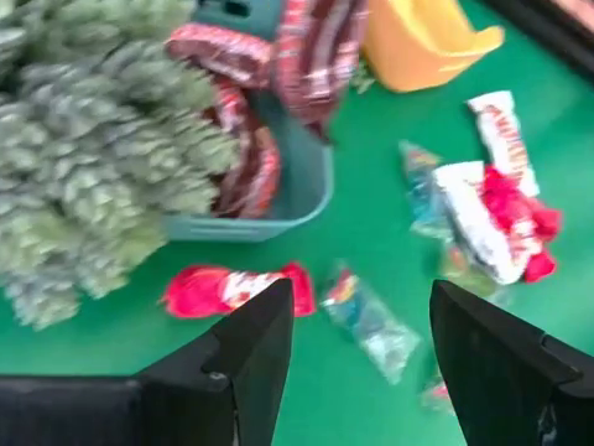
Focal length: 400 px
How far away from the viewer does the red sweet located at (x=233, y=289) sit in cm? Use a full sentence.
From the lens, the red sweet located at (x=233, y=289) is about 20.7 cm away.
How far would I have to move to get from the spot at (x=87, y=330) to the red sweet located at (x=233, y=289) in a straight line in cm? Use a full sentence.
The distance separating the spot at (x=87, y=330) and the red sweet located at (x=233, y=289) is roughly 7.4 cm.
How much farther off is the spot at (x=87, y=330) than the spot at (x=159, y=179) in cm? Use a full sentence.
The camera's distance to the spot at (x=87, y=330) is greater than its distance to the spot at (x=159, y=179) by 6.4 cm.
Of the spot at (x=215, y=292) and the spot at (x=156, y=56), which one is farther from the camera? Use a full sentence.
Of the spot at (x=156, y=56) and the spot at (x=215, y=292), the one farther from the camera is the spot at (x=215, y=292).
